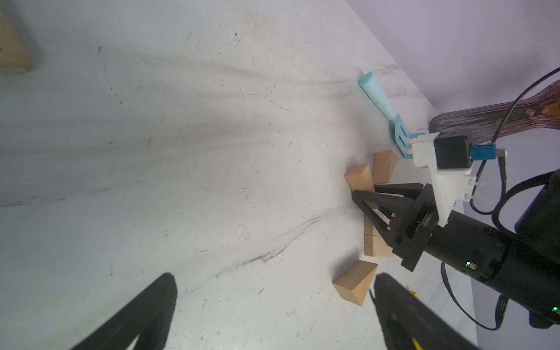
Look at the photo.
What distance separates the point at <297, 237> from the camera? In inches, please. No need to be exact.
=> 9
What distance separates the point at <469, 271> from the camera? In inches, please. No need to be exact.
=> 9
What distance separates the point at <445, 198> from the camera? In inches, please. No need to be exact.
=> 9
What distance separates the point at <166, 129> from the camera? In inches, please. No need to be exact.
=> 7
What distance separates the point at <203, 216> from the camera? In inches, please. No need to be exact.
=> 7
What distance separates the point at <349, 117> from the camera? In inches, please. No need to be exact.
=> 13
